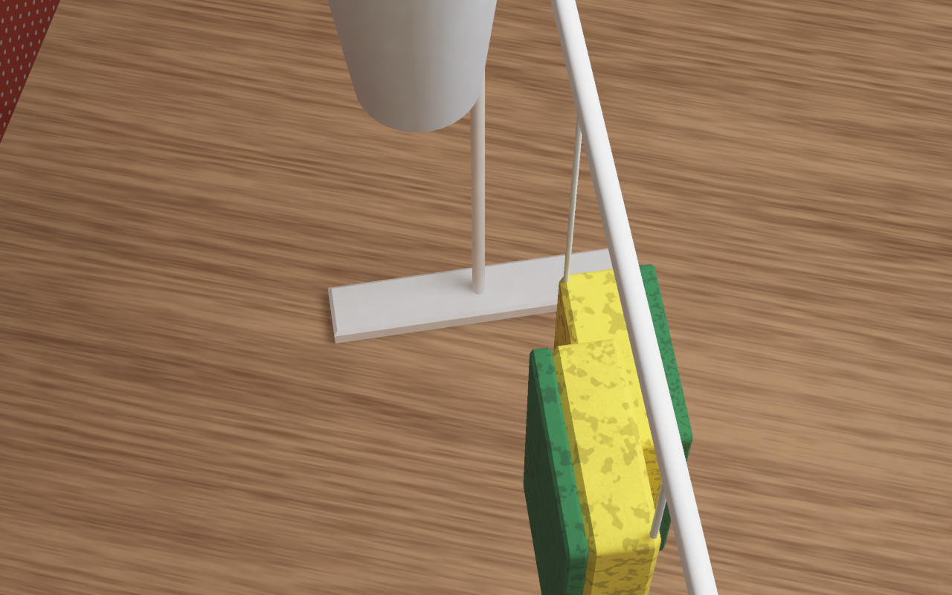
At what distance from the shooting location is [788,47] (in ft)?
3.302

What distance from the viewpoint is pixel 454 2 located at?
1.764 feet

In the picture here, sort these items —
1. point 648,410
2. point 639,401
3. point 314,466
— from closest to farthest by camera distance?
point 648,410 < point 639,401 < point 314,466

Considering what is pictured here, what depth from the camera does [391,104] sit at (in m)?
0.593

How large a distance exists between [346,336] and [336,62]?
0.613 ft

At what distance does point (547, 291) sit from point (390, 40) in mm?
375

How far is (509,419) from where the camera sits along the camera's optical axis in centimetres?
89.0

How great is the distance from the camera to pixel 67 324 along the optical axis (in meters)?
0.918

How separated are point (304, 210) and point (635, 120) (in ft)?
0.649

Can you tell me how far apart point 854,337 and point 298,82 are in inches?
13.78

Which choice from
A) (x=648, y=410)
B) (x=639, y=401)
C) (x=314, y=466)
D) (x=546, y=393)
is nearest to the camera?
(x=648, y=410)

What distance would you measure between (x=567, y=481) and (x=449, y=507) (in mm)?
422

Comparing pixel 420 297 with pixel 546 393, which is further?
pixel 420 297

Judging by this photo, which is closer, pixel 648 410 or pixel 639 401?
pixel 648 410

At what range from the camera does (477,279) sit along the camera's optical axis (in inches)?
35.36

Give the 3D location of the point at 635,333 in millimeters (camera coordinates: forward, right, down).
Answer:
(414, 39, 9)

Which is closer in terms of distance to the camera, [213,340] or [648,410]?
[648,410]

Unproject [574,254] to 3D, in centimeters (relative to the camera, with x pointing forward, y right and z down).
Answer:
(92.4, 5.4, -2.3)

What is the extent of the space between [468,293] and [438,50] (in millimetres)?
361

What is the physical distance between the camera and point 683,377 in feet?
2.957

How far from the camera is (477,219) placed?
846 millimetres

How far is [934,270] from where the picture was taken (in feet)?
3.059

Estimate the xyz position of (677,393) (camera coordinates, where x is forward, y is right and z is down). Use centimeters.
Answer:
(52.5, 6.2, 3.0)
